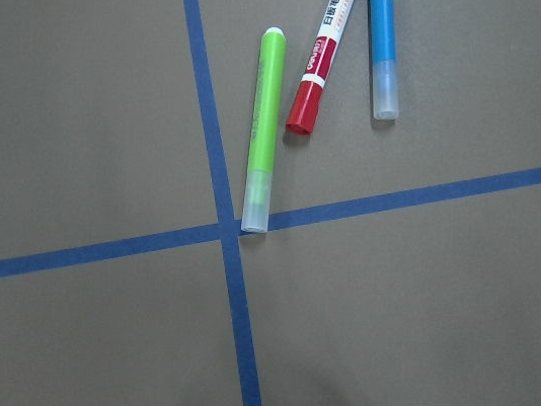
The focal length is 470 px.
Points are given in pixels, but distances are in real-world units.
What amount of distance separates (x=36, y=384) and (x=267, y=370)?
0.127m

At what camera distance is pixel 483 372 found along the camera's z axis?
0.257 m

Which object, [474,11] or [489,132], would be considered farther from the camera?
[474,11]

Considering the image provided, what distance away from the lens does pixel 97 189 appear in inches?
11.44

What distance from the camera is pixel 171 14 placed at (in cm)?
31.9

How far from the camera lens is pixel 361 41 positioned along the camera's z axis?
31.0cm

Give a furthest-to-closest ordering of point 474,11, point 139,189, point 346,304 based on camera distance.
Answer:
point 474,11 > point 139,189 > point 346,304

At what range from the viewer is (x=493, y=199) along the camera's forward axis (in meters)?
0.280

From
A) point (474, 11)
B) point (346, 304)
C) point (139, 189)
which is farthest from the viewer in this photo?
point (474, 11)

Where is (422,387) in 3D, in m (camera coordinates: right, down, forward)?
(0.083, 0.101, 0.256)

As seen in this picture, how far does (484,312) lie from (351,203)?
0.098m

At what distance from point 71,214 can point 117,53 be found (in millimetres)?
110

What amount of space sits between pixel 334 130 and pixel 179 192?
10.4cm

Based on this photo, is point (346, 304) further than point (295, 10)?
No

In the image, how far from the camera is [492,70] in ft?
0.988

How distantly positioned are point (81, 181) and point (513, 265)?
26.3 centimetres

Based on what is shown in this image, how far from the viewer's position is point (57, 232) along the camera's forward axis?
285 millimetres

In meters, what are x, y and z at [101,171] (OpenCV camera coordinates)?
(-0.104, -0.019, 0.293)

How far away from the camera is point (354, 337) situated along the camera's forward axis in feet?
0.866

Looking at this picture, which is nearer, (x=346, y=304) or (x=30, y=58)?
(x=346, y=304)

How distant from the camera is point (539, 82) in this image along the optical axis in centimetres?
29.8

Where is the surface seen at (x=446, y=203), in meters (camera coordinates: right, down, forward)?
(0.106, 0.000, 0.281)

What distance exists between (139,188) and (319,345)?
0.141 meters
